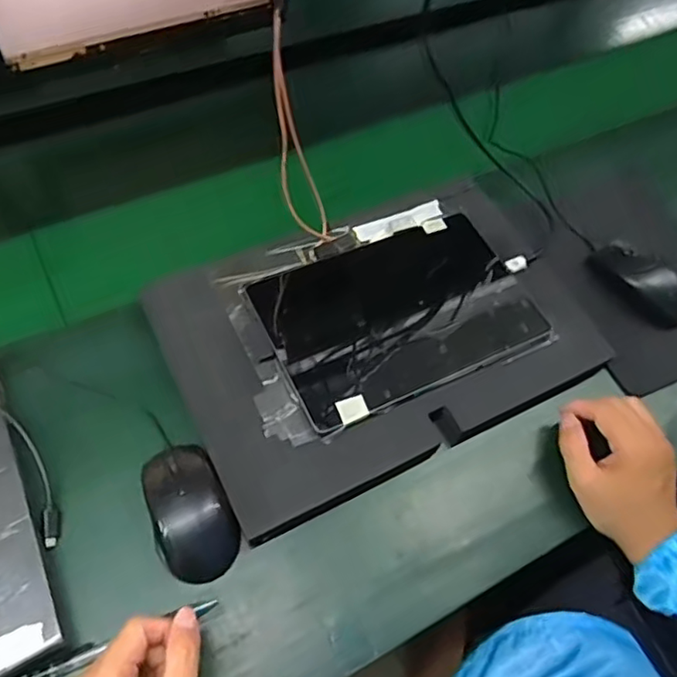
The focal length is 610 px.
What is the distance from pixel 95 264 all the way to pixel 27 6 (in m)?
0.304

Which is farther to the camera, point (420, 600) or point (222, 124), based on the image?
point (222, 124)

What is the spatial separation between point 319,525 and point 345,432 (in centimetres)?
8.1

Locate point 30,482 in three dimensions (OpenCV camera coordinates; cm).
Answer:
(-24.6, 11.5, 48.6)

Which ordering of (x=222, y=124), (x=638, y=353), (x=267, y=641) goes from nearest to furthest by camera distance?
1. (x=267, y=641)
2. (x=638, y=353)
3. (x=222, y=124)

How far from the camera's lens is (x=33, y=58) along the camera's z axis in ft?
2.274

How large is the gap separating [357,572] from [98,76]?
0.643 metres

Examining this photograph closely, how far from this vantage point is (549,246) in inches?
26.30

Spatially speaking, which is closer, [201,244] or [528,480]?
[528,480]

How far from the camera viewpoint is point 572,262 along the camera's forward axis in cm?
66.8

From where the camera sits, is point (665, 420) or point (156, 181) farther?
point (156, 181)

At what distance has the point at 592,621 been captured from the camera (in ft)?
2.035

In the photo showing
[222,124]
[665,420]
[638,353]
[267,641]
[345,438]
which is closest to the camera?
[267,641]

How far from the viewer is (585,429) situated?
0.524 meters

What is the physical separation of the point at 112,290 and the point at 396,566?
1.665 feet

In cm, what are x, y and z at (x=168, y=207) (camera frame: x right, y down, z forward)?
(-21.7, -16.7, 77.3)

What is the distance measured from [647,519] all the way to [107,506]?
0.448 m

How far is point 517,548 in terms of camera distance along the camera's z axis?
49.6 cm

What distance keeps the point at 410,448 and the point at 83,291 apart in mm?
487

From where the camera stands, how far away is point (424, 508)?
1.694 ft

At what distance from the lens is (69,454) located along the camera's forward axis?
53.1cm

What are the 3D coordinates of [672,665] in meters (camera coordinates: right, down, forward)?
(0.271, 0.265, 0.493)

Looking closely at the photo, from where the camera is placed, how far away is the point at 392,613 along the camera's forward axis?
1.562ft
